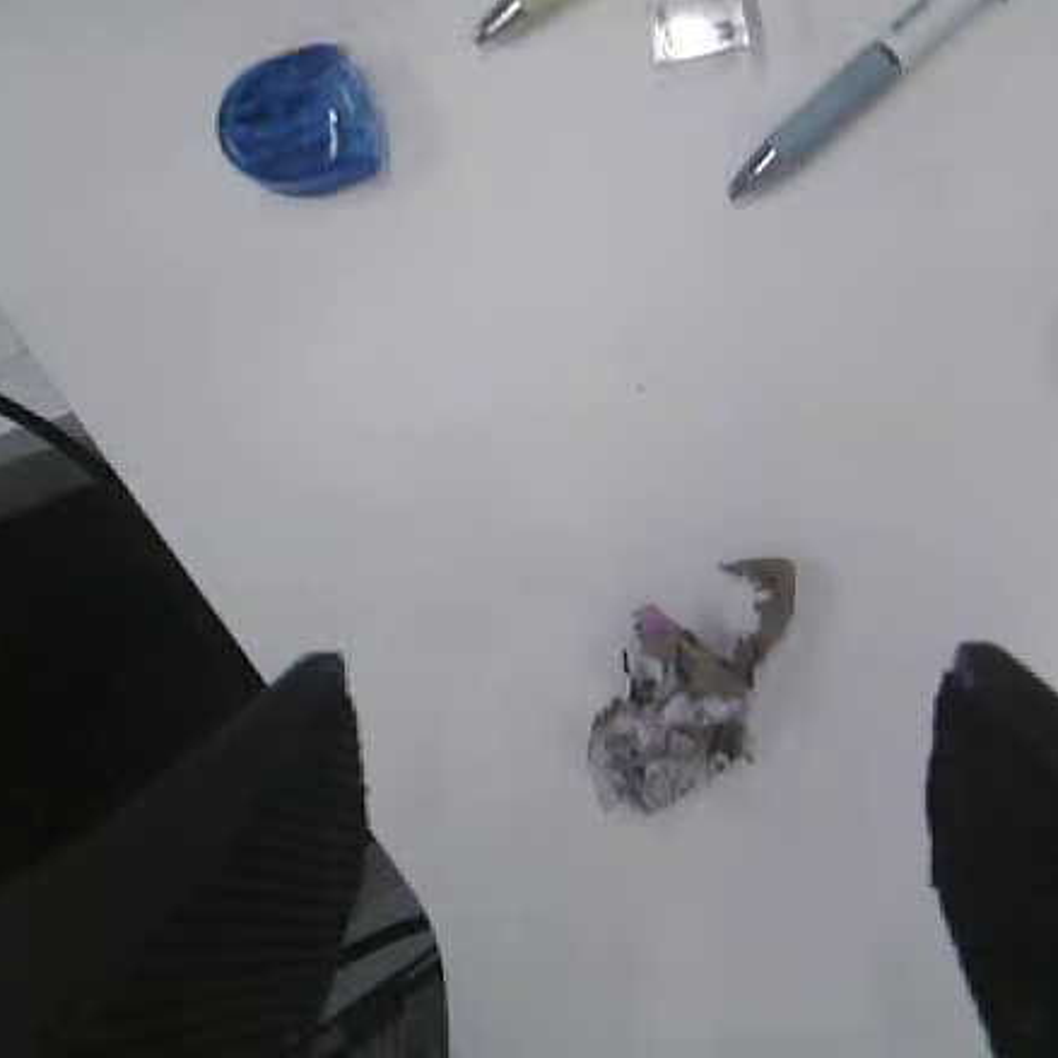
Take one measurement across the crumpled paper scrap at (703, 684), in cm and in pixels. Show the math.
Real span ≈ 3.4 cm
Edge pixels: (622, 661), (749, 698)
Span in pixels = √((749 − 622)² + (698 − 661)²) = 132 px
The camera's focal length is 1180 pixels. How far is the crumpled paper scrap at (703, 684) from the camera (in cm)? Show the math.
Depth = focal length × real span ÷ span in pixels = 1180 × 3.4 ÷ 132 = 30.4 cm
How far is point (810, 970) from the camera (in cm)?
30.8
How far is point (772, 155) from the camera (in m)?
0.315
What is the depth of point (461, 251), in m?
0.333
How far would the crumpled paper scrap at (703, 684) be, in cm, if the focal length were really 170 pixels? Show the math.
Depth = focal length × real span ÷ span in pixels = 170 × 3.4 ÷ 132 = 4.4 cm
